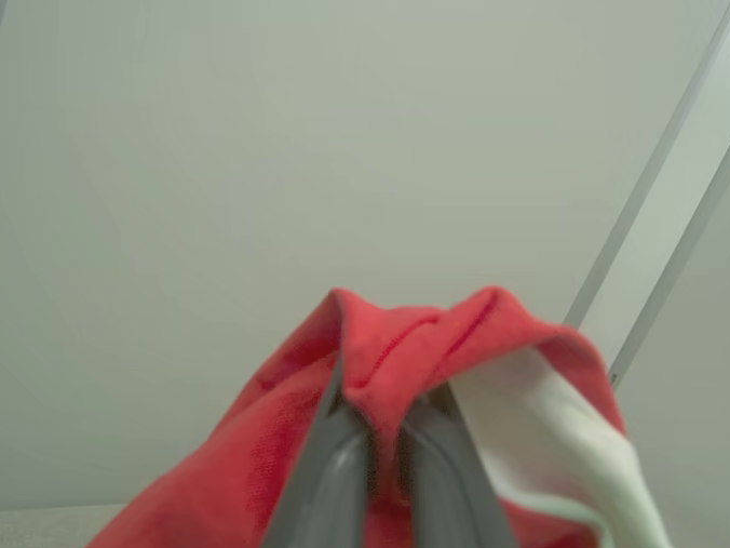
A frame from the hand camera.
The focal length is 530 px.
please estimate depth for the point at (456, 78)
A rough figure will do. Around 719 millimeters.
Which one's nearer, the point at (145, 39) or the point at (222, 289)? The point at (145, 39).
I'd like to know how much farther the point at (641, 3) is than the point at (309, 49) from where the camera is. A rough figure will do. Around 261 millimeters.
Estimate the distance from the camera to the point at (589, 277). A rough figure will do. Around 1078 millimeters.
